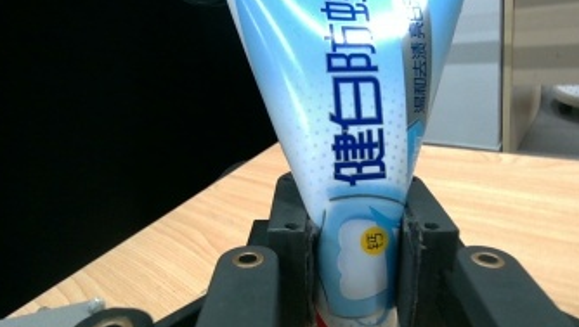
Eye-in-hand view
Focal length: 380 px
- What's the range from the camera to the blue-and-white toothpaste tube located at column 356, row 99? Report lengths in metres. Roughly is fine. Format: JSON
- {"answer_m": 0.08}
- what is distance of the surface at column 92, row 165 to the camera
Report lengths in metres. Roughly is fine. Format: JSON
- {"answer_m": 1.22}
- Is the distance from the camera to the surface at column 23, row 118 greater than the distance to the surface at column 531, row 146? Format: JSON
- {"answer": false}
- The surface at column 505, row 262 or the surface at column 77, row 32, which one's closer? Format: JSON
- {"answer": "surface at column 505, row 262"}
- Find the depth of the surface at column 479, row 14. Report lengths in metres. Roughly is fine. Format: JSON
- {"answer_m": 1.18}
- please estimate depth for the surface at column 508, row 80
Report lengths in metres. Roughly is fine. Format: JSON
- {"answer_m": 1.23}
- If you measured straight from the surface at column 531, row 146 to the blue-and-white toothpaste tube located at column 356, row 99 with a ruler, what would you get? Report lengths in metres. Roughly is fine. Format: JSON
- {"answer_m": 1.62}
